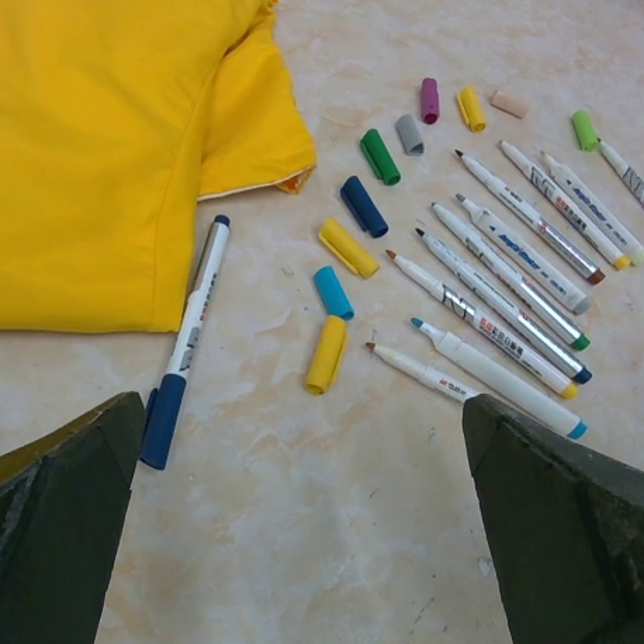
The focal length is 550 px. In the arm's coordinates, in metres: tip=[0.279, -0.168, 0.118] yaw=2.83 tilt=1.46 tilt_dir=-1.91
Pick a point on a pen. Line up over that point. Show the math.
Pen: pixel (163, 404)
Where the gripper would land: (240, 513)
Offset right in the picture ≈ -0.038 m
Offset up in the picture ≈ 0.039 m
Picture right, in the arm's axes = (cos(yaw), sin(yaw)) = (cos(2.83), sin(2.83)) = (-0.952, 0.307)
Picture up, in the arm's axes = (-sin(yaw), cos(yaw)) = (-0.307, -0.952)
Move = offset right * picture right + offset up * picture up = -0.038 * (-0.952, 0.307) + 0.039 * (-0.307, -0.952) = (0.024, -0.049) m
Target = tip + move = (0.279, -0.168) + (0.024, -0.049) = (0.303, -0.217) m
Distance to move = sqrt(0.024^2 + (-0.049)^2) = 0.055 m
Lined up before moving (within 0.02 m)? 0.055 >= 0.02, so no
